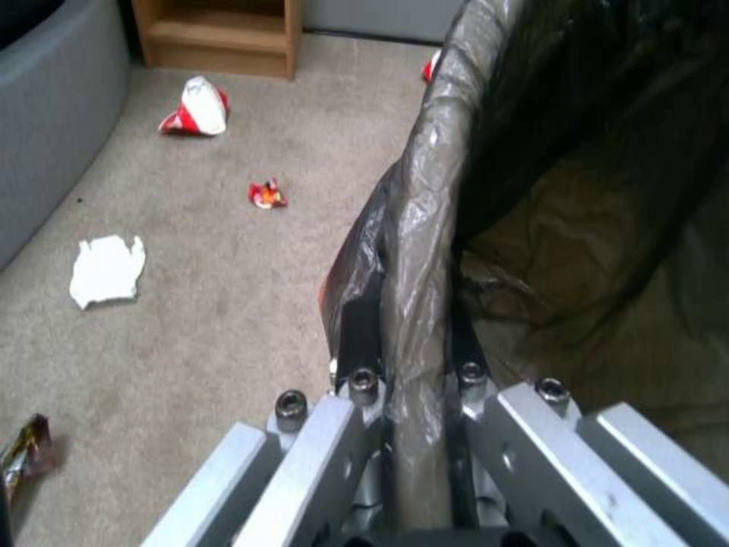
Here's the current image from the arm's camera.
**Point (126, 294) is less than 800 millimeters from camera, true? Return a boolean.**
true

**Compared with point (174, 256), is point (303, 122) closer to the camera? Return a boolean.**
false

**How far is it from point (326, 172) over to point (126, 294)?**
about 400 millimeters

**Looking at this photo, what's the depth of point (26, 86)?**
about 549 millimeters

